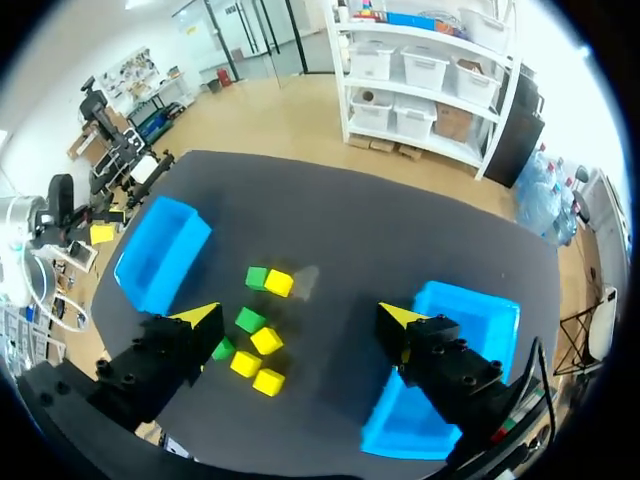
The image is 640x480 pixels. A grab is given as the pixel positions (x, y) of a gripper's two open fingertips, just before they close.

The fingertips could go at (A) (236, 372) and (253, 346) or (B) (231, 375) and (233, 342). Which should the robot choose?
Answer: A

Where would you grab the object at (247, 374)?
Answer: [[248, 379], [253, 345]]

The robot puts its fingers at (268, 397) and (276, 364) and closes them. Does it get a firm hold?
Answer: Yes

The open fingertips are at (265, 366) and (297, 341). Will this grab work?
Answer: No

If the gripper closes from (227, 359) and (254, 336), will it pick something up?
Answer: No

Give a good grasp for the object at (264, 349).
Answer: [[255, 352], [288, 329]]

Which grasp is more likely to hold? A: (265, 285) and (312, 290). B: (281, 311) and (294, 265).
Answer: B

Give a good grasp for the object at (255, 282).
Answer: [[267, 298], [276, 268]]

